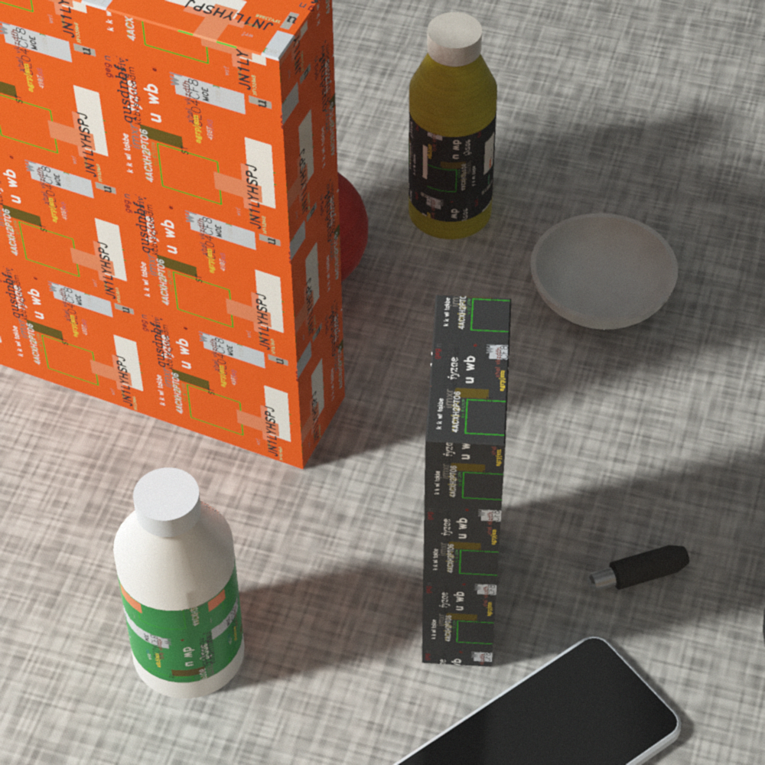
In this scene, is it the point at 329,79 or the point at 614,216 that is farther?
the point at 614,216

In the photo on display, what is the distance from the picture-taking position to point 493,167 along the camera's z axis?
121.4cm

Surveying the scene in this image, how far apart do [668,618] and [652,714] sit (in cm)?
6.3

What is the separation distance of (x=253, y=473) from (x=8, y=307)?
160 mm

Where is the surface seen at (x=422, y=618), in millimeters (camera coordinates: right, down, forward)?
(20, 115, 1016)

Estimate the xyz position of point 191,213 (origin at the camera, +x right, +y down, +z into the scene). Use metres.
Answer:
(-0.092, -0.081, 1.002)

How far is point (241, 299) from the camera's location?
103.7cm

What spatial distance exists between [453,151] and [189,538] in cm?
32.6

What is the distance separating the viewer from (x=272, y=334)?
1047 mm

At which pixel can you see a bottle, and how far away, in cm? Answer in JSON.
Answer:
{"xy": [452, 131], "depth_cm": 116.7}

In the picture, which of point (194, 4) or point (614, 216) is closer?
point (194, 4)

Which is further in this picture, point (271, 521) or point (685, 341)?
point (685, 341)

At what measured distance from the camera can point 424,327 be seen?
1190 millimetres

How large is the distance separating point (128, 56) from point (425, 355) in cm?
30.5

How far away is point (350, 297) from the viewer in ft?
3.95

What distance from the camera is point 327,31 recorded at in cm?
94.7

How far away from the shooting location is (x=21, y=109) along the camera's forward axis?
998 millimetres

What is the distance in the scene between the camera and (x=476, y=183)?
1.21 m
